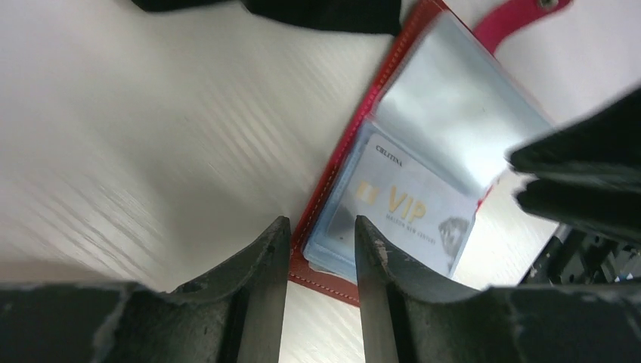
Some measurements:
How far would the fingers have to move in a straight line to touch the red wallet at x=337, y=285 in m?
0.039 m
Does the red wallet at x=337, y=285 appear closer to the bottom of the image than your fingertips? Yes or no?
Yes
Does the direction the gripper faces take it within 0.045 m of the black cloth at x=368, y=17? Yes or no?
No
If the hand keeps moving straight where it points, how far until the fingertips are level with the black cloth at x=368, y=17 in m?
0.075 m
